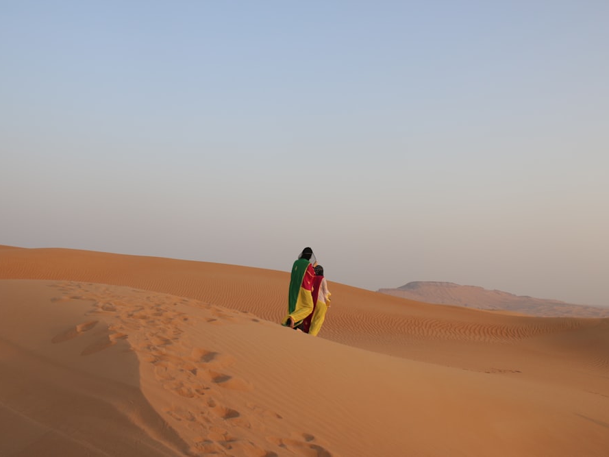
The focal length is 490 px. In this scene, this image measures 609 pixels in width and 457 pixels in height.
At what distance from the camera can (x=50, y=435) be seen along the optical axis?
12.2ft

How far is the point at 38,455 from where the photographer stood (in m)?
3.51

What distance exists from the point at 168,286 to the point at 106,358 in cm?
2022

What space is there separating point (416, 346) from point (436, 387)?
11.4m

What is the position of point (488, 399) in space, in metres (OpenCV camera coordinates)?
(2.75, 2.55, 7.32)

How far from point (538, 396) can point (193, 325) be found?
6.19m

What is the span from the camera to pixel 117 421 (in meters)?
3.82

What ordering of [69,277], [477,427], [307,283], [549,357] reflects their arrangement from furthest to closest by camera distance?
[69,277]
[549,357]
[307,283]
[477,427]

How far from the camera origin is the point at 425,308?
28169 mm

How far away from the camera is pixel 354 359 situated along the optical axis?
7.14 metres

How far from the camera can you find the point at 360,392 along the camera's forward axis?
5.83m

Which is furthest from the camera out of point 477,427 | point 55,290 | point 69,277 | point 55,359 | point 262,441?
point 69,277

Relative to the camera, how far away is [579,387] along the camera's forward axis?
1252 cm

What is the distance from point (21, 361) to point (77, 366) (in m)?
0.86

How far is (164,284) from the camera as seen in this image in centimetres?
2476

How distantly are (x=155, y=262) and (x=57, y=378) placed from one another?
26630mm

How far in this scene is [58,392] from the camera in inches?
174

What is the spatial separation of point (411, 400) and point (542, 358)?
14.0 meters

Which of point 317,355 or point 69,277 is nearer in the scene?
point 317,355

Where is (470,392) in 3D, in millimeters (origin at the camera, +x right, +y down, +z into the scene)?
(2539, 2502, 7491)

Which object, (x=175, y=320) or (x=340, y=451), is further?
(x=175, y=320)

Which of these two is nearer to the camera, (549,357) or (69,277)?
(549,357)

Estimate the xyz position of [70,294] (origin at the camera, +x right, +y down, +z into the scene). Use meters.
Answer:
(-3.82, 1.09, 7.89)
